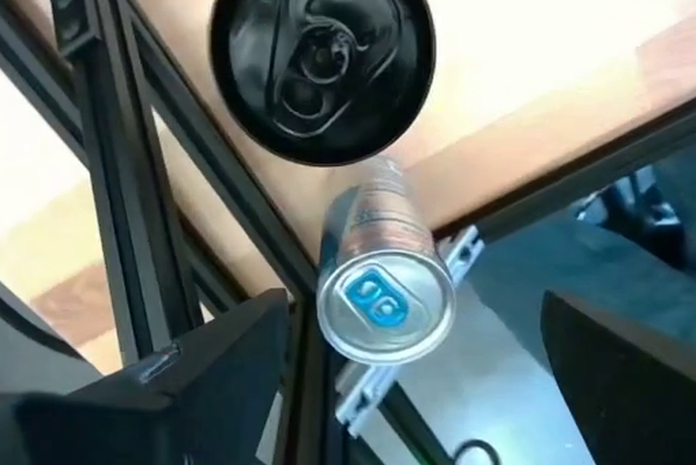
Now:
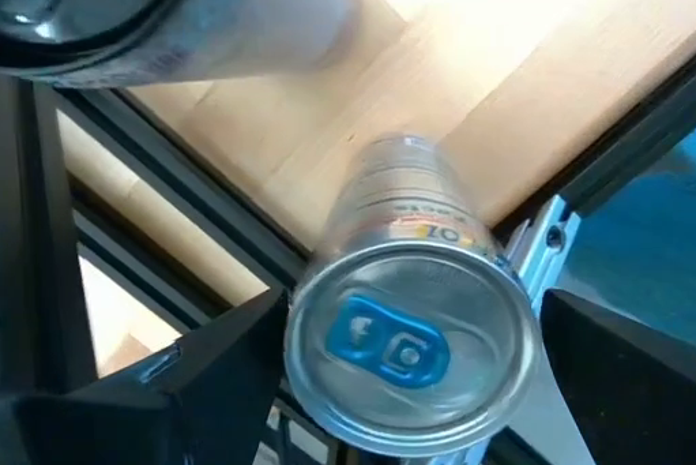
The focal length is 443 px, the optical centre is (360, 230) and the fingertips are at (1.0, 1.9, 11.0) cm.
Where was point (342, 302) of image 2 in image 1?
[362, 272]
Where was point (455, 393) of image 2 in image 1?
[403, 334]
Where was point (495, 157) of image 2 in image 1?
[439, 188]
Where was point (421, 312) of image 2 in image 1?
[399, 285]
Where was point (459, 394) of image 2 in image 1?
[405, 335]
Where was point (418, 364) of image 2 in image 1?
[390, 315]
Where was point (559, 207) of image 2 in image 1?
[473, 233]
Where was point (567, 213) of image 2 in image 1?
[476, 239]
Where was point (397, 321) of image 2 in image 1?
[386, 288]
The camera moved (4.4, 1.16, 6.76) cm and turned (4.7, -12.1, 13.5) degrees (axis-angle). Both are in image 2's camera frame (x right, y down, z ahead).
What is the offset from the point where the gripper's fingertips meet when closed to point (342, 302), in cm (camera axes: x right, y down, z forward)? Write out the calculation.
In image 1: (362, 272)
Lens distortion: small
Corrected for the turn = (362, 272) rotated by (-4.7, 12.1, -13.5) degrees = (471, 297)
Disparity in x = 471 - 342 = 129 px
Pixels from centre = 471 - 360 = 111 px
Depth = (focal length · move right - pixels from centre · move ahead) / disparity = (443 · 4.4 - 111 · 6.76) / 129 = (1949.2 - 750.36) / 129 = 1198.84 / 129 = 9.3 cm
Right of the camera = (x - centre x) · depth / focal length = (342 - 360) · 9.3 / 443 = -0.4 cm
Down from the camera = (y - centre y) · depth / focal length = (302 - 230) · 9.3 / 443 = 1.5 cm
From the fingertips = (right, down, depth) - fingertips = (-0.4, 1.5, 9.3) - (1.0, 1.9, 11.0) = (-1.4, -0.4, -1.7) cm
Between the fingers? yes
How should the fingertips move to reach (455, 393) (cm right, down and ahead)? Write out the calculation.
In image 1: (403, 334)
Lens distortion: small
Corrected for the turn = (403, 334) rotated by (-4.7, 12.1, -13.5) degrees = (532, 354)
Disparity in x = 532 - 455 = 77 px
Pixels from centre = 532 - 360 = 172 px
Depth = (focal length · move right - pixels from centre · move ahead) / disparity = (443 · 4.4 - 172 · 6.76) / 77 = (1949.2 - 1162.72) / 77 = 786.48 / 77 = 10.2 cm
Right of the camera = (x - centre x) · depth / focal length = (455 - 360) · 10.2 / 443 = 2.2 cm
Down from the camera = (y - centre y) · depth / focal length = (393 - 230) · 10.2 / 443 = 3.8 cm
From the fingertips = (right, down, depth) - fingertips = (2.2, 3.8, 10.2) - (1.0, 1.9, 11.0) = (1.2, 1.9, -0.8) cm
Between the fingers? maybe
